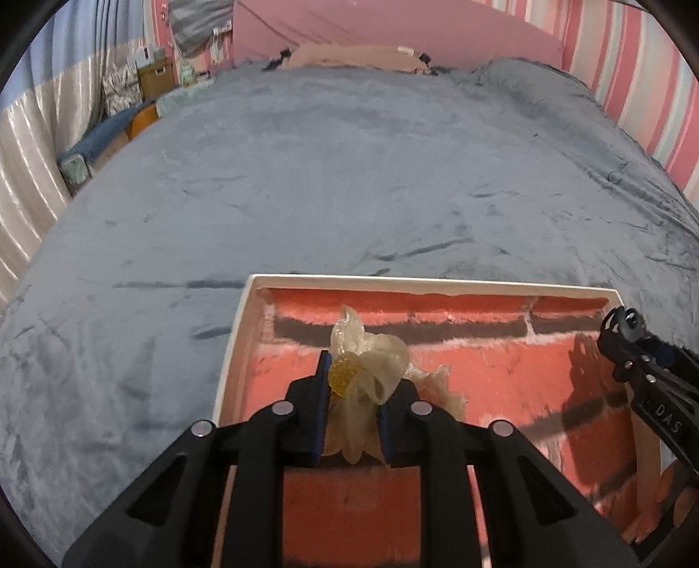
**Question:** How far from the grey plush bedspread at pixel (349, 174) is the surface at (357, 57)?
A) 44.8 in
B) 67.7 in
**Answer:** A) 44.8 in

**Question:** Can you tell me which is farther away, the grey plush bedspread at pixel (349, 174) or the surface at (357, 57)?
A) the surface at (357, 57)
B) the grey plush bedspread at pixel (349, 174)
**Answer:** A) the surface at (357, 57)

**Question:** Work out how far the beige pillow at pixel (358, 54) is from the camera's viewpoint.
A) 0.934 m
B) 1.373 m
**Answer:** A) 0.934 m

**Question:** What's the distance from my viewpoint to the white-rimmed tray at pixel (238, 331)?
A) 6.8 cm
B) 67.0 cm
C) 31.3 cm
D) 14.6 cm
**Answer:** D) 14.6 cm

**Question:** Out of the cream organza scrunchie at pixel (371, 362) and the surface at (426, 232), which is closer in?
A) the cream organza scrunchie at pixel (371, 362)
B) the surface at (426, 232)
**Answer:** A) the cream organza scrunchie at pixel (371, 362)

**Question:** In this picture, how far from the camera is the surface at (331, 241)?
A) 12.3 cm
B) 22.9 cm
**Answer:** B) 22.9 cm

